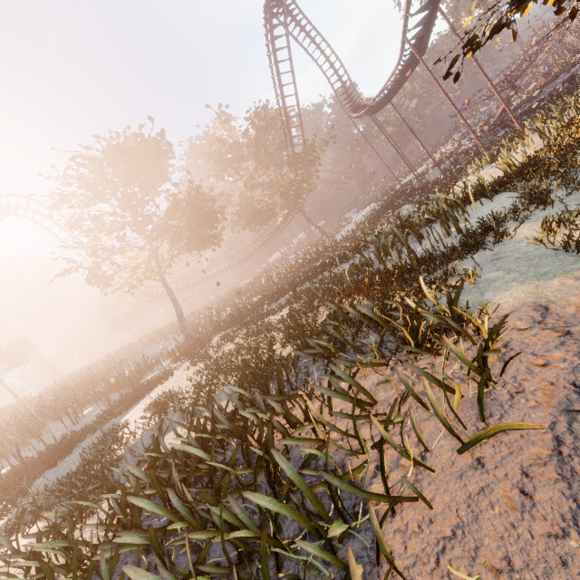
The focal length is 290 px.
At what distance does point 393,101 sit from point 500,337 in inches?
3659

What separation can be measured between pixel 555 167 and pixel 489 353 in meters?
8.19

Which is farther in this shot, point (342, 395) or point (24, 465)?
point (24, 465)

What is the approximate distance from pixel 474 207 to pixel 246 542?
1097cm

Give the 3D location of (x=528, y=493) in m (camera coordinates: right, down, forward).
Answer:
(1.58, 1.35, 1.92)

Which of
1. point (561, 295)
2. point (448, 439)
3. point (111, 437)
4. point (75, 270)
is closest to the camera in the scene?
point (448, 439)

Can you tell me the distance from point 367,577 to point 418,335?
9.61ft

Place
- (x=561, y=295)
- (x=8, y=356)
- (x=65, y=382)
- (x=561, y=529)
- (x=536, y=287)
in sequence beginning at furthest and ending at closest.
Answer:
(x=8, y=356)
(x=65, y=382)
(x=536, y=287)
(x=561, y=295)
(x=561, y=529)

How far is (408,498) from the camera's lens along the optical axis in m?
2.24

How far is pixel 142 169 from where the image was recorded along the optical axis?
19.5 metres

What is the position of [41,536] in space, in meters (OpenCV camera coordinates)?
(-4.03, 4.00, 4.70)

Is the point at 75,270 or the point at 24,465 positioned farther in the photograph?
the point at 75,270

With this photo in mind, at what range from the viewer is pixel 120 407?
12117 millimetres

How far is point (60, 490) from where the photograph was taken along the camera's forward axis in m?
7.34

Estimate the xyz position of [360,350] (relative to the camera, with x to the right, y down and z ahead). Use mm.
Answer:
(1254, 1076, 5180)

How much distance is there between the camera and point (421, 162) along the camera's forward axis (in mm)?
45188

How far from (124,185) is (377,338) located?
19.2 metres

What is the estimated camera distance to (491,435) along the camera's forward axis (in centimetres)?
225

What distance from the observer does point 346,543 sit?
228 cm

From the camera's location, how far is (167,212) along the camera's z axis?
63.9 ft

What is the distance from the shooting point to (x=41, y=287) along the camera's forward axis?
45.4 meters

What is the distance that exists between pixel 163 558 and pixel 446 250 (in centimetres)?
795
